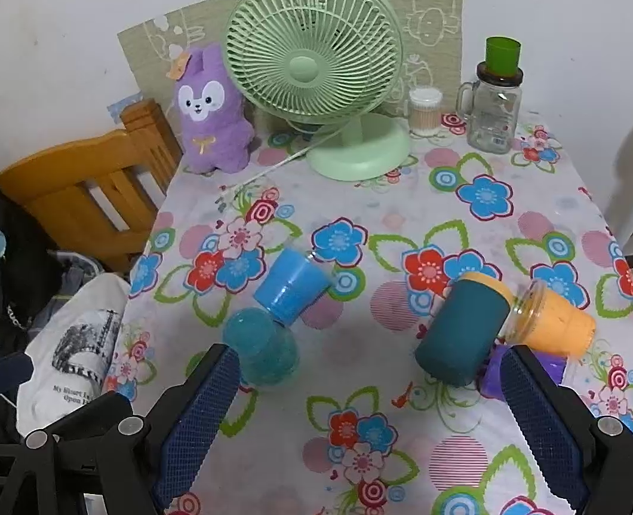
point (503, 49) z-depth: 0.400 m
point (139, 25) depth value: 0.499 m
point (174, 361)/point (344, 132) farther from lens: point (344, 132)
lens-to-point (286, 18) distance: 0.327 m
camera depth of point (600, 324): 0.331 m
point (433, 496) distance from lens: 0.281 m
line length point (139, 25) to point (174, 361): 0.552 m
